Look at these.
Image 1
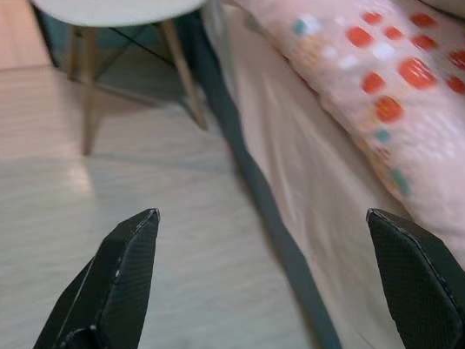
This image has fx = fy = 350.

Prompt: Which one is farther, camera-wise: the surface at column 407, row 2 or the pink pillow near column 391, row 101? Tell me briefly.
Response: I'd go with the surface at column 407, row 2.

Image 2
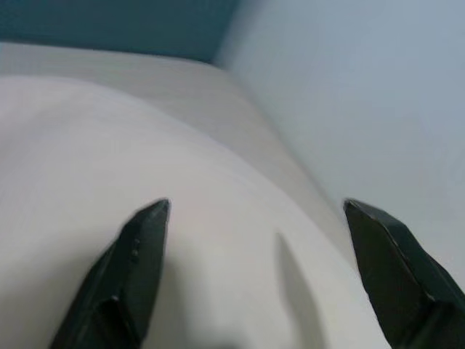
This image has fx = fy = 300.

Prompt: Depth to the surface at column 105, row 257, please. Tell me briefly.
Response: Maybe 77 millimetres.

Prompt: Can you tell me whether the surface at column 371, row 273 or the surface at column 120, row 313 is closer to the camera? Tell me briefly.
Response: The surface at column 120, row 313 sits closer.

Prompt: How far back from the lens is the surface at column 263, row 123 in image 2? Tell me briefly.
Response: About 943 millimetres from the camera.

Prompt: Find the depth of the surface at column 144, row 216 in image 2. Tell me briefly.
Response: 91 millimetres, roughly.

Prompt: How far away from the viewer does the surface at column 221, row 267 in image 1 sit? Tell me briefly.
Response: It's roughly 823 millimetres from the lens.

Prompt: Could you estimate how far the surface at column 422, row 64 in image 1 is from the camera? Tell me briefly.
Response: Roughly 391 millimetres from the viewpoint.

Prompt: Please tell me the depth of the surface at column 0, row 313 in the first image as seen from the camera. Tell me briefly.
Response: Roughly 774 millimetres from the viewpoint.

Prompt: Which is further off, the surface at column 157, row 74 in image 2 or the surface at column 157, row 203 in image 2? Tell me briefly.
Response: That's the surface at column 157, row 74 in image 2.

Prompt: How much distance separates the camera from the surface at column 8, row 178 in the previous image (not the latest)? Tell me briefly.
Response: I'd say 897 millimetres.

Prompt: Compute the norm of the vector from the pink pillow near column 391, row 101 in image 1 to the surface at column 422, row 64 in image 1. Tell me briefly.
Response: Around 58 millimetres, point to point.

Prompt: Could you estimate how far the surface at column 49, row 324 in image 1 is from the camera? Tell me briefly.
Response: Its depth is about 70 millimetres.

